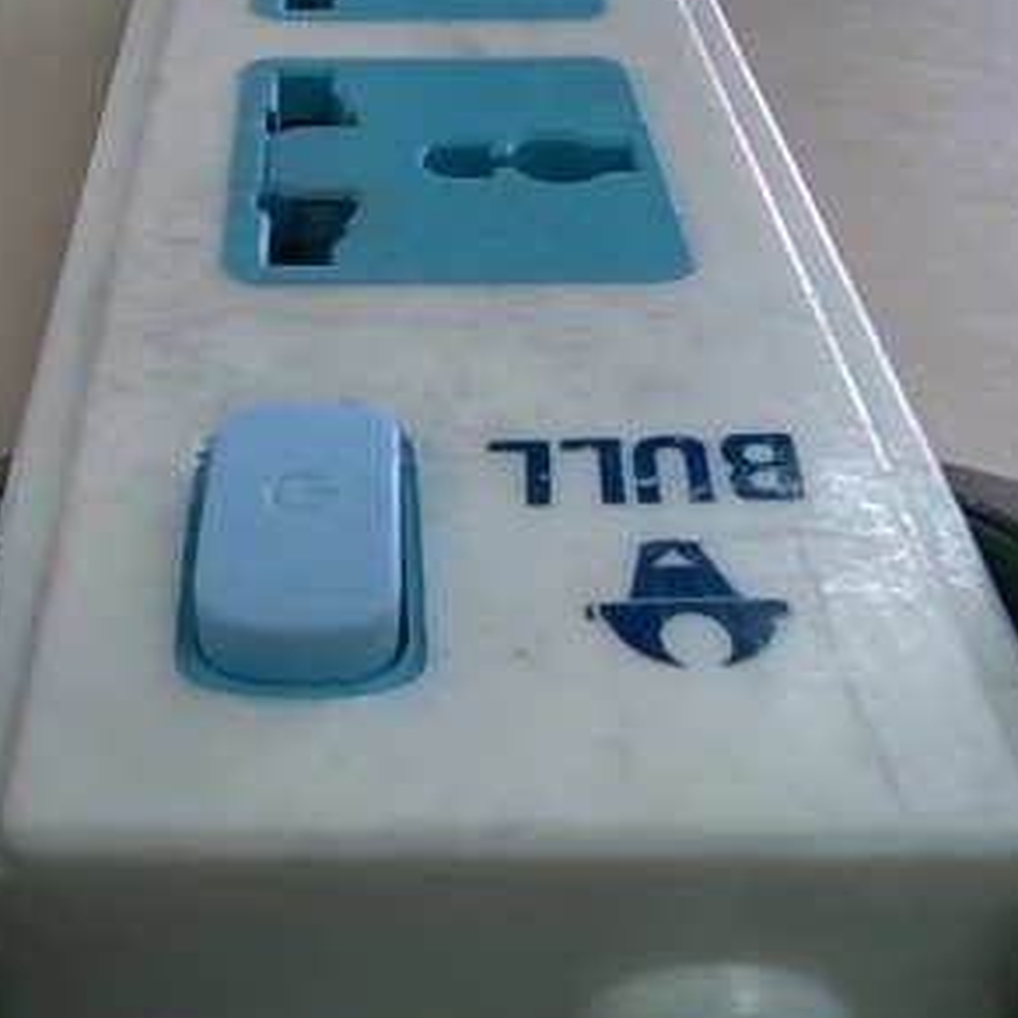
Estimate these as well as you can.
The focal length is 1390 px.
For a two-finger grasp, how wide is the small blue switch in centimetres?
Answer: 1.1 centimetres.
